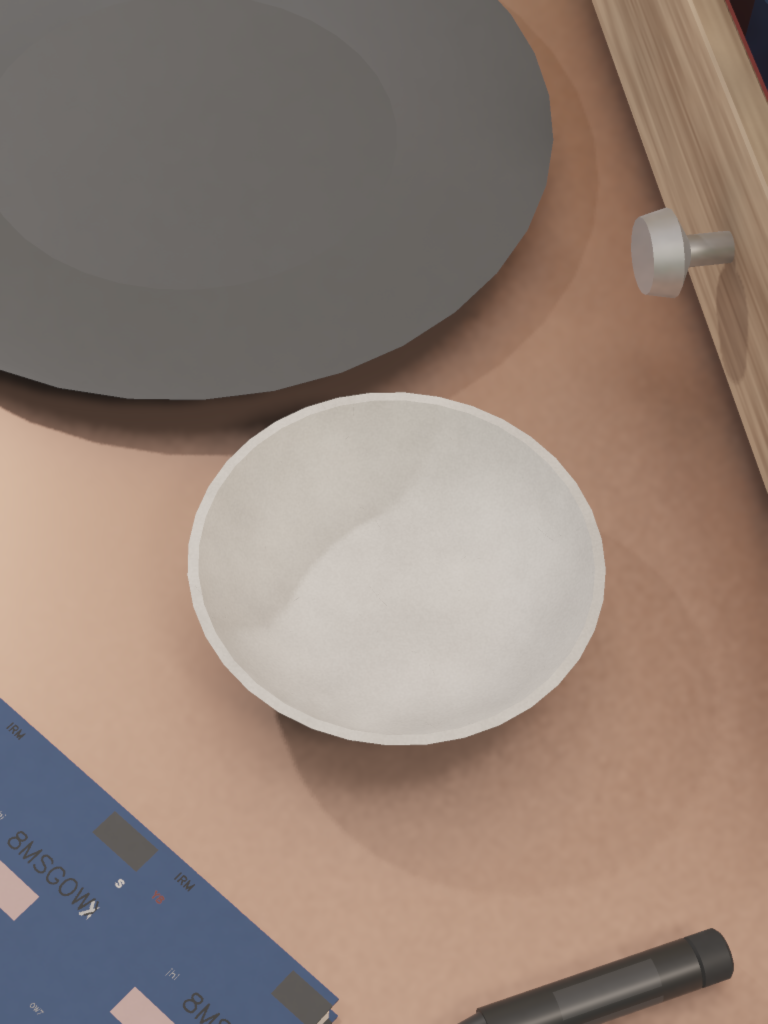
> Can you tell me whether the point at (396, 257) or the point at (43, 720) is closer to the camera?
Going with the point at (43, 720).
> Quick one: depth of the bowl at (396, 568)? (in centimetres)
The depth is 52.3 centimeters.
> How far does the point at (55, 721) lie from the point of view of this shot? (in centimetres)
Somewhere near 49.5 centimeters.
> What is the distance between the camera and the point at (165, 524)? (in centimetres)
Estimated at 53.4 centimeters.
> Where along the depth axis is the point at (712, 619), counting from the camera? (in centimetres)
The camera is 52.2 centimeters from the point at (712, 619).
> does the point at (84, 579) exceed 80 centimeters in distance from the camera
No
